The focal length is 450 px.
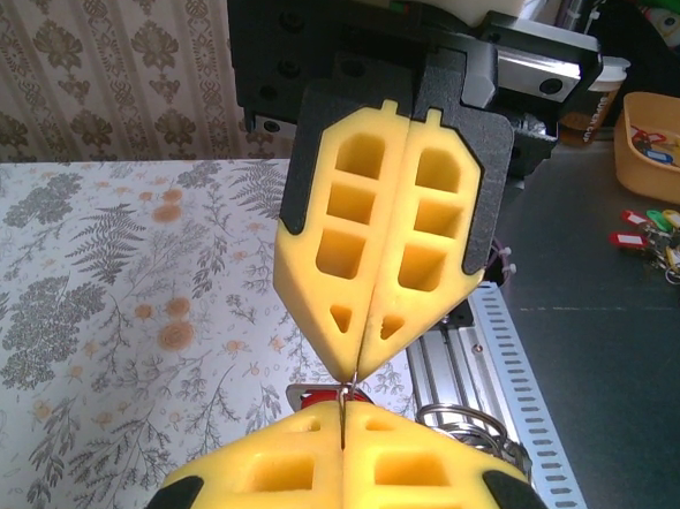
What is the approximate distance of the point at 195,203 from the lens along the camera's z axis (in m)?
0.661

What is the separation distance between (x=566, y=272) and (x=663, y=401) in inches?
7.17

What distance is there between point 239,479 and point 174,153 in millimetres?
815

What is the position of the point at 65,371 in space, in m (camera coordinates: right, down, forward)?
(-0.289, 0.123, 0.462)

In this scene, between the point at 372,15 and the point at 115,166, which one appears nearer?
the point at 372,15

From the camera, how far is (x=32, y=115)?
733 mm

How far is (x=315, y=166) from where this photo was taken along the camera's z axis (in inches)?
4.11

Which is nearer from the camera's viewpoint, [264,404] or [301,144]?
[301,144]

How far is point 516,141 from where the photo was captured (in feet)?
0.462

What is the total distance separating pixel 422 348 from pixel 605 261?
297mm

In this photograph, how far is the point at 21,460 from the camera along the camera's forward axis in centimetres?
39.9

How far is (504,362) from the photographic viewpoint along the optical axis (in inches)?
19.27

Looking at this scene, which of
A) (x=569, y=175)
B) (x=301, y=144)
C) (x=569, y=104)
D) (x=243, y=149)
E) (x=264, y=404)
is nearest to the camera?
(x=301, y=144)

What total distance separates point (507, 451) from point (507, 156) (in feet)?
1.268

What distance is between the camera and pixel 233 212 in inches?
25.53

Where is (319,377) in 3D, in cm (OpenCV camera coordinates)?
(-2.1, 12.9, 47.0)

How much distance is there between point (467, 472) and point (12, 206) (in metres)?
0.767

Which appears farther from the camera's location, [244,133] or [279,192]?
[244,133]

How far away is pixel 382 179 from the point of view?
0.105 metres

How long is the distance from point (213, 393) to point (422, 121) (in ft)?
1.354

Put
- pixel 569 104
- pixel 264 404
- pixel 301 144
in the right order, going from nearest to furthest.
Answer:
pixel 301 144
pixel 569 104
pixel 264 404

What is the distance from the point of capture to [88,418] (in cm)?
42.7

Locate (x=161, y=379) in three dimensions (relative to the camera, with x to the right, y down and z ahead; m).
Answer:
(-0.185, 0.130, 0.460)
